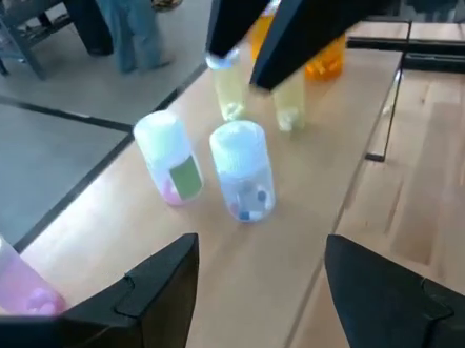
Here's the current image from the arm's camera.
Input: Quick question, how long is the white-capped bottle seen at column 162, row 138, in millimeters?
Output: 64 mm.
Input: Does the green label stretch wider than 7 mm?
Output: Yes.
Input: Measured side to side, is the white-capped bottle seen at column 162, row 138 larger than 20 mm?
Output: Yes.
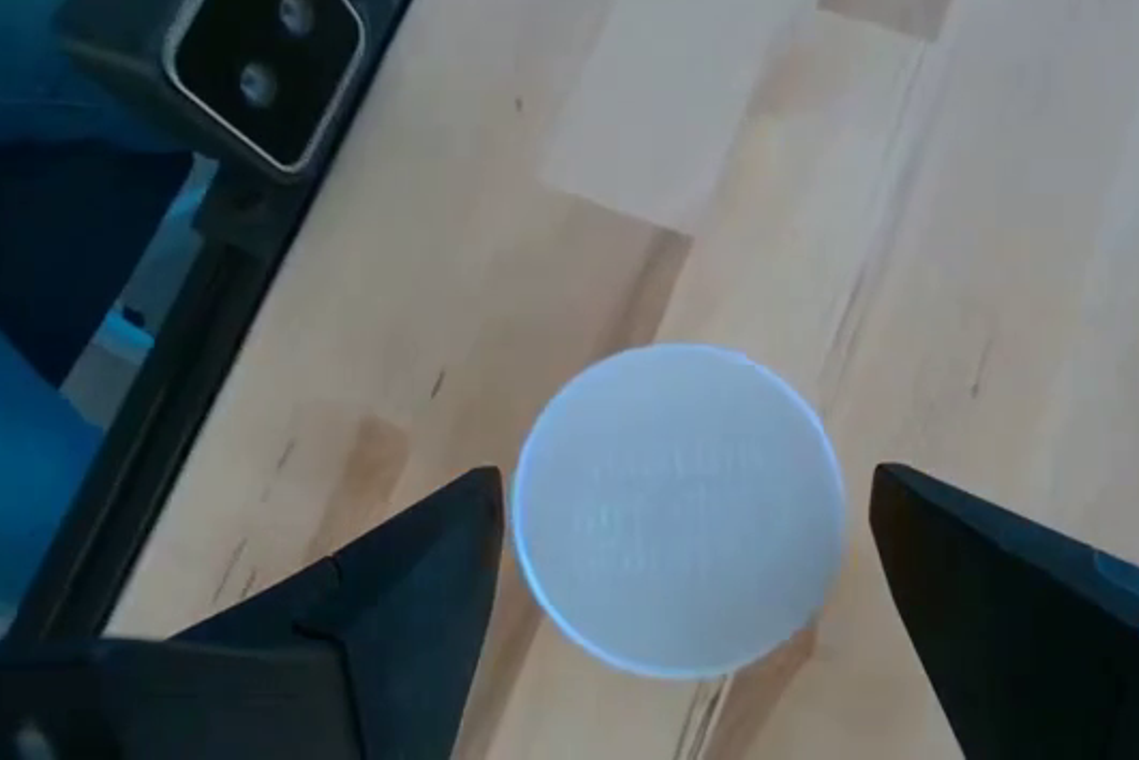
Input: Does the white cap stretch wider than 97 mm?
Output: No.
